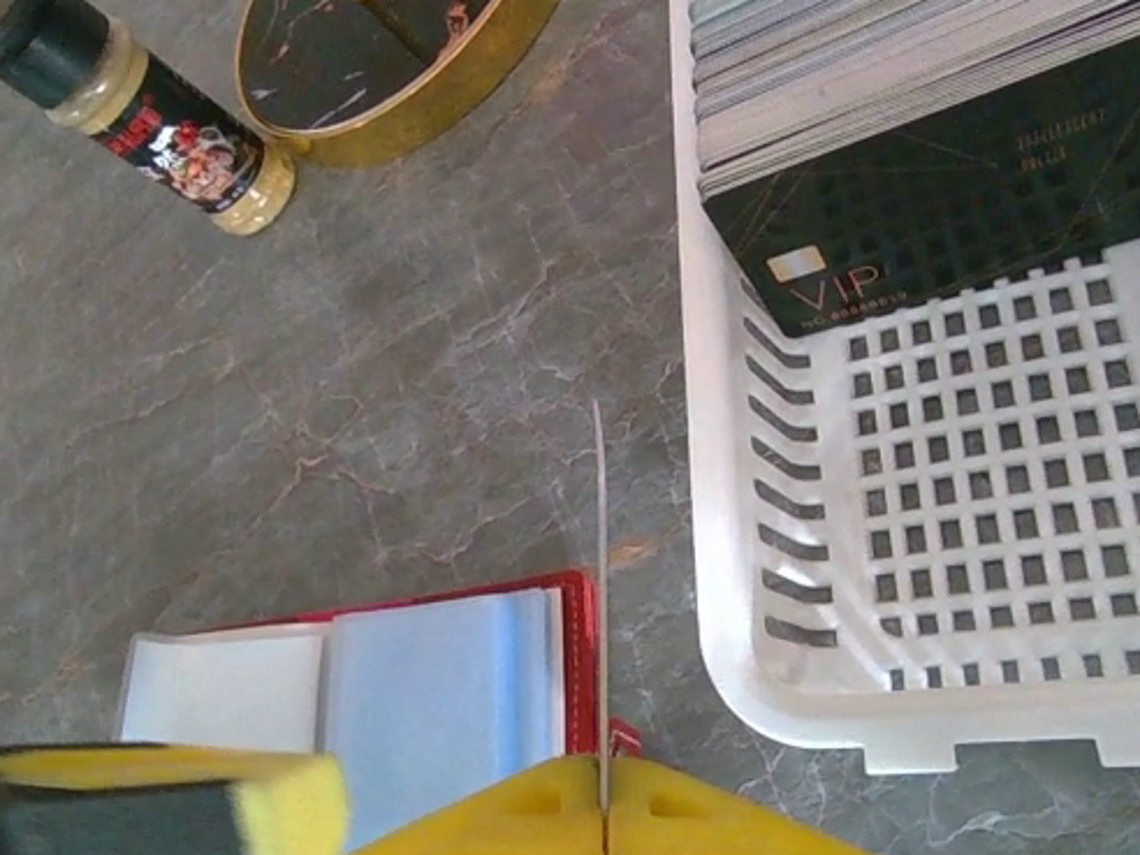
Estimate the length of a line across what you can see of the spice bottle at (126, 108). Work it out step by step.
Physical size ~ 3.5 cm
Opposite edges: (99, 143), (162, 62)
Size in the image = sqrt((162 - 99)**2 + (143 - 62)**2) = 103 px
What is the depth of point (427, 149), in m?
0.322
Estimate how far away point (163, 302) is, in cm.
37.5
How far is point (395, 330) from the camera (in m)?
0.300
